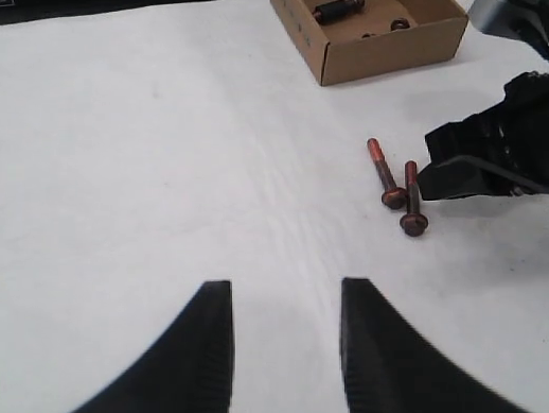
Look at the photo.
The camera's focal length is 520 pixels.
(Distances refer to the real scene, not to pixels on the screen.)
Input: Any idea how far the spot at pixel [190, 172] is from the spot at pixel [198, 22]? Roughly is fine.
Output: ~21 cm
Input: Of the spot at pixel [450, 56] and the spot at pixel [512, 134], is the latter farther from the camera? True or false?
Output: false
Input: How much farther from the camera is the spot at pixel [305, 83] than the spot at pixel [166, 205]? Roughly is fine.
Output: 10 cm farther.
Input: Next, the distance between the spot at pixel [450, 56] and the spot at pixel [166, 205]. Roughly is fine.
Output: 32 cm
Input: Depth difference? the spot at pixel [190, 172] vs. the spot at pixel [454, 149]. Roughly is fine.
Output: Estimated 9 cm.
Input: Estimate the distance between the camera and the spot at pixel [198, 22]. Roughly is fine.
Output: About 54 cm.
